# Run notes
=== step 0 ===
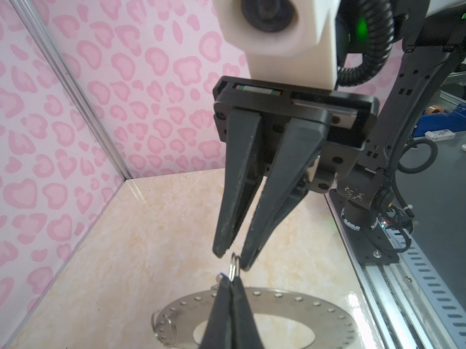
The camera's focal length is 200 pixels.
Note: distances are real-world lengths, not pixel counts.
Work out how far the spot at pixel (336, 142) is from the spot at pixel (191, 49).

58.8 cm

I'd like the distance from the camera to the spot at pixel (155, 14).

53.3 cm

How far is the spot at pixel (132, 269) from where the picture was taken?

48.1 cm

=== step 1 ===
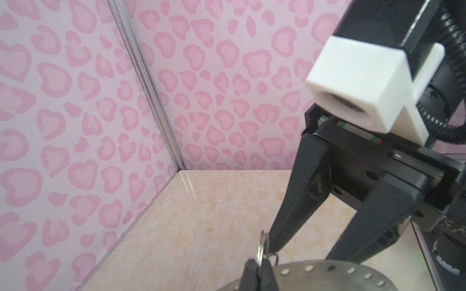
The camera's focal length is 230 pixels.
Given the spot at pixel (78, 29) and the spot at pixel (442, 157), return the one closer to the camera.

the spot at pixel (442, 157)

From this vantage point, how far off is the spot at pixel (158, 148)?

84.8 cm

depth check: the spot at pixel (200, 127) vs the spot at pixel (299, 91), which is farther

the spot at pixel (200, 127)

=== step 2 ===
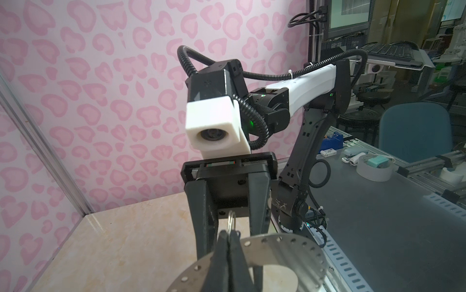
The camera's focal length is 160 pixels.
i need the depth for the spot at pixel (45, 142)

57.9 cm

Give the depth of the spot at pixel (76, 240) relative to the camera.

57.2 cm

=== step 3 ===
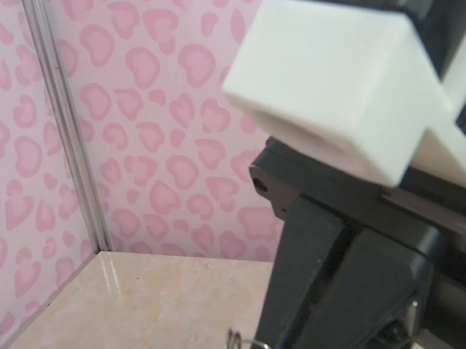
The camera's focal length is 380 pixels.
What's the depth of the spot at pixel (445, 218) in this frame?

12.0 cm

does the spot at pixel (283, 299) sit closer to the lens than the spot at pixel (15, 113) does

yes

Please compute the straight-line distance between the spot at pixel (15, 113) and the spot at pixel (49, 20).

18.8 cm

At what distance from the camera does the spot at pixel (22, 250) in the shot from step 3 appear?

68.4 cm

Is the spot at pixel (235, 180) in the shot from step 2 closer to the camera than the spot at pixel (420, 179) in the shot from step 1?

no

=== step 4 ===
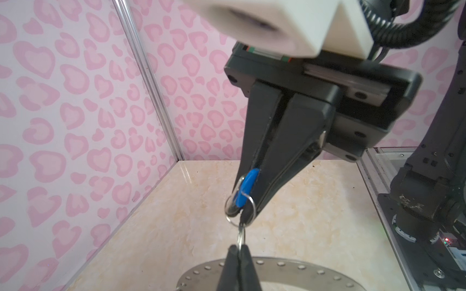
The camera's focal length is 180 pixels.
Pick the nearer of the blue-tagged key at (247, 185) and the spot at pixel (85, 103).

the blue-tagged key at (247, 185)

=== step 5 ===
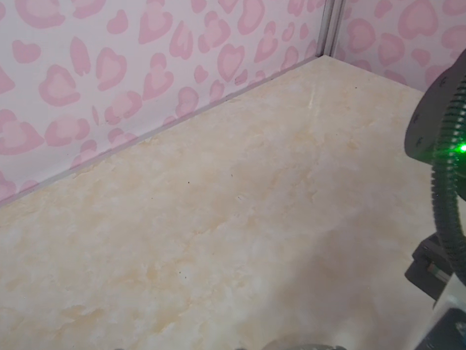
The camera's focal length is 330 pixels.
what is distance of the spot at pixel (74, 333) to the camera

33.7 cm

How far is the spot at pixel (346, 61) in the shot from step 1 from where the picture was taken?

8.0 cm

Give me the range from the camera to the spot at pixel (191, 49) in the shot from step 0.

57.7 cm

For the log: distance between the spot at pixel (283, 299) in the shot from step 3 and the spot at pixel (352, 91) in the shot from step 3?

8.3 cm

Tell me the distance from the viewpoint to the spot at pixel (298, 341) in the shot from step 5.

35.5 cm

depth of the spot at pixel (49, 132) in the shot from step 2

58.1 cm

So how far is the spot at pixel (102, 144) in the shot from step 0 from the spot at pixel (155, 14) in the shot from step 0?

45.4 cm

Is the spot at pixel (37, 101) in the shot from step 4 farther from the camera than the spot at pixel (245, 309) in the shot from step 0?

yes

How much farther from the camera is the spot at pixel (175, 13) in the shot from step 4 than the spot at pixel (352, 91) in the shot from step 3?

56.4 cm

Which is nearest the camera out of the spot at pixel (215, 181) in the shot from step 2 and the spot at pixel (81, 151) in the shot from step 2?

the spot at pixel (215, 181) in the shot from step 2

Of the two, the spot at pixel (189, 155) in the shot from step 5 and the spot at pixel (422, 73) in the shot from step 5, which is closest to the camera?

the spot at pixel (189, 155) in the shot from step 5

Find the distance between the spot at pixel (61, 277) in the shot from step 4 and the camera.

45.9 cm

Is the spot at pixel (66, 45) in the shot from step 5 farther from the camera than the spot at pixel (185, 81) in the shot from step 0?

no

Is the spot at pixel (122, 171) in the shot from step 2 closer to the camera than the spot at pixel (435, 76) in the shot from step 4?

no

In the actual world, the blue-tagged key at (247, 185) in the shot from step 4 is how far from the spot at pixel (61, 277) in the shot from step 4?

63.3 cm

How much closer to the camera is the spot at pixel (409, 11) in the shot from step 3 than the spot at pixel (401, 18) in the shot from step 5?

69.6 cm

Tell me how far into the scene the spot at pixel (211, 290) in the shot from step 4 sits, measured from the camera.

12.4 cm

